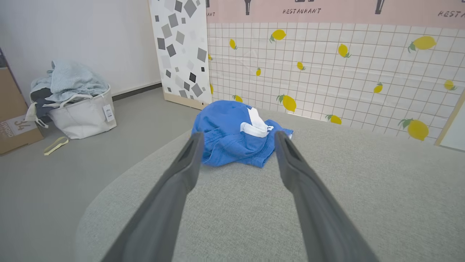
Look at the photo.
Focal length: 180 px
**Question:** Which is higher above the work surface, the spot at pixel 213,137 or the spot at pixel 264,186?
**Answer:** The spot at pixel 213,137.

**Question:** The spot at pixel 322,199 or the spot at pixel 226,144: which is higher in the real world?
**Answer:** The spot at pixel 322,199.

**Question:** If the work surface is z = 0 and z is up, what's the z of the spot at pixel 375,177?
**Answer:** 0.0 centimetres.

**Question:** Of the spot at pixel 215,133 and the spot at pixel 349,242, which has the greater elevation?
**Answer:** The spot at pixel 349,242.

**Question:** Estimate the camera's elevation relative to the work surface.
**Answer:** 23.6 centimetres.

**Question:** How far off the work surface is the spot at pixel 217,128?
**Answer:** 5.6 centimetres.

